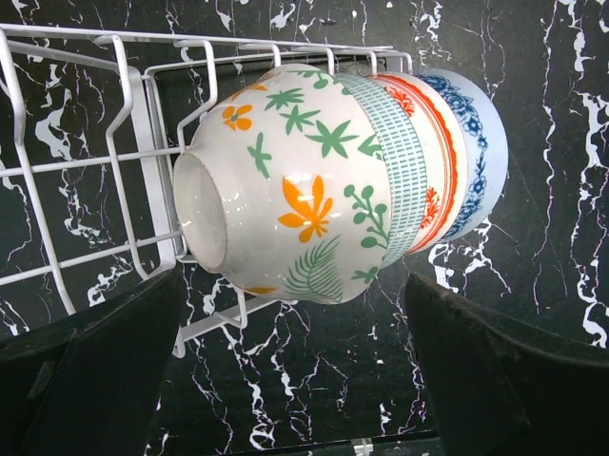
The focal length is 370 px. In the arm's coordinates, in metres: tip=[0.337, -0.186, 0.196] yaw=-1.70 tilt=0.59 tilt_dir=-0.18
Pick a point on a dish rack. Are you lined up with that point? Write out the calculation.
Dish rack: pixel (143, 106)
Where the gripper would land: (293, 277)
Gap right in the image: about -0.111 m
Gap up in the image: about 0.070 m
Image right, in the arm's axes = (cos(yaw), sin(yaw)) = (cos(-1.70), sin(-1.70)) = (-0.129, -0.992)
Image up, in the arm's axes = (-sin(yaw), cos(yaw)) = (0.992, -0.129)
Move = gap right * image right + gap up * image up = -0.111 * (-0.129, -0.992) + 0.070 * (0.992, -0.129) = (0.084, 0.101) m
Goal = tip + move = (0.337, -0.186) + (0.084, 0.101) = (0.421, -0.085) m
Length of the move = sqrt(0.084^2 + 0.101^2) = 0.131 m
Lined up (within 0.02 m)? 0.131 >= 0.02, so no
